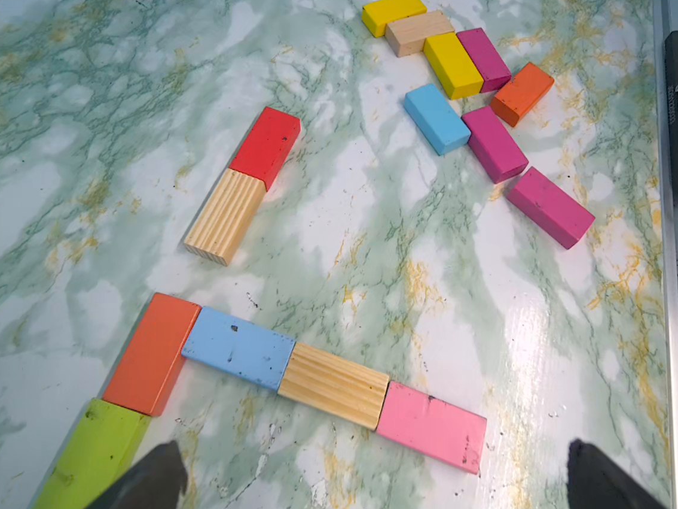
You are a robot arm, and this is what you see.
spatial distance the light blue block near (x=240, y=356) to the striped wood block near (x=333, y=385):
5.7 cm
the orange block near (x=153, y=353) width across:
3.4 cm
est. length of the pink block near (x=433, y=425):
6.0 cm
the striped wood block near (x=333, y=385) end-to-end length:
6.0 cm
range the green block near (x=84, y=470) to the pink block near (x=433, y=425):
18.2 cm
